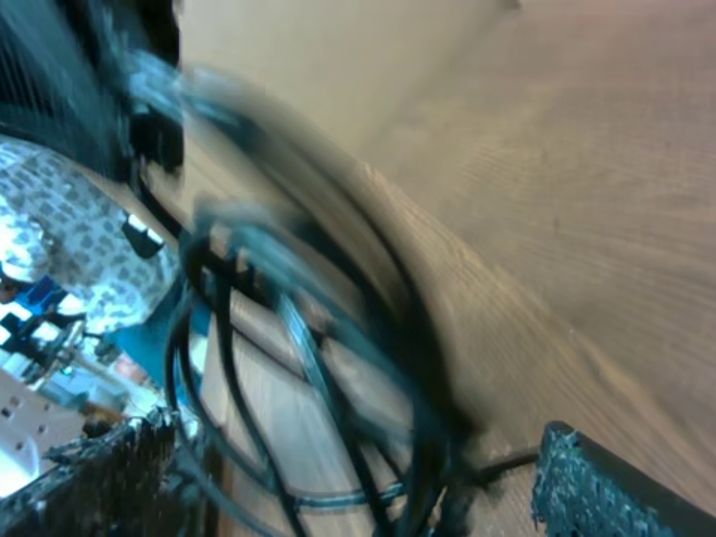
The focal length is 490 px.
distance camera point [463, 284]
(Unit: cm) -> Roughly 44.7 centimeters.
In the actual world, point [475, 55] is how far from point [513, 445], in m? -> Roughly 0.729 meters.
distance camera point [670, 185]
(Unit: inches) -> Roughly 13.7 inches.
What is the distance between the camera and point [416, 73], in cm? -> Roughly 90.9 centimeters.
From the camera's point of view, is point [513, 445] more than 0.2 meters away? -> Yes.
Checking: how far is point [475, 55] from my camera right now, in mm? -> Roughly 841 millimeters.
